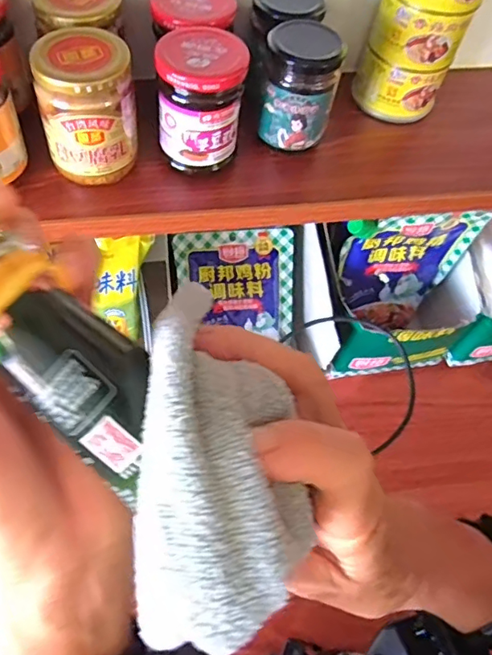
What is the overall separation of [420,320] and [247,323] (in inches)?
9.47

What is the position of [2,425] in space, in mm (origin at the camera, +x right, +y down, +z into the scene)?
(-75, 30, 156)

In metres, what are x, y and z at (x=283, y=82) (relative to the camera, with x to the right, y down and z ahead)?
(0.028, -0.184, 0.390)

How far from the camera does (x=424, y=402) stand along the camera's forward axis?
2.139 feet

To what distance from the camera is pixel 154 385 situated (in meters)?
0.140

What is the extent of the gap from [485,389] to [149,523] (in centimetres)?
64.3

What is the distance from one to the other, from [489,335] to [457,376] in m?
0.104

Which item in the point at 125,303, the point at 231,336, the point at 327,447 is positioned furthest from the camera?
the point at 125,303

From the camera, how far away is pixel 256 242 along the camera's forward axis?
600 millimetres

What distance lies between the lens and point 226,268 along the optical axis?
0.595 m

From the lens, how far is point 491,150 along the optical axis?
0.506m

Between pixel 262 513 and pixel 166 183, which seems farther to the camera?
pixel 166 183

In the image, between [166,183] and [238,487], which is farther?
[166,183]

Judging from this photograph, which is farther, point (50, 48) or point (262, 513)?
point (50, 48)

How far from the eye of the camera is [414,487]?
2.008 ft

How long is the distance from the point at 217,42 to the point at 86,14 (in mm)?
100

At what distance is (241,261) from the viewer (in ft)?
1.961

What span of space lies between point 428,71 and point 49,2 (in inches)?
11.88

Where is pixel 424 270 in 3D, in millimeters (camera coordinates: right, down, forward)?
(204, -66, 614)

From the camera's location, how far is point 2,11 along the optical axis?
357 mm

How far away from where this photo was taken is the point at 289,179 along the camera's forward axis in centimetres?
44.5

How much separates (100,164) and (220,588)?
0.321 meters

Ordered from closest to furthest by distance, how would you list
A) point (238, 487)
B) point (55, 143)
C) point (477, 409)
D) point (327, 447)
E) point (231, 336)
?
point (238, 487)
point (327, 447)
point (231, 336)
point (55, 143)
point (477, 409)
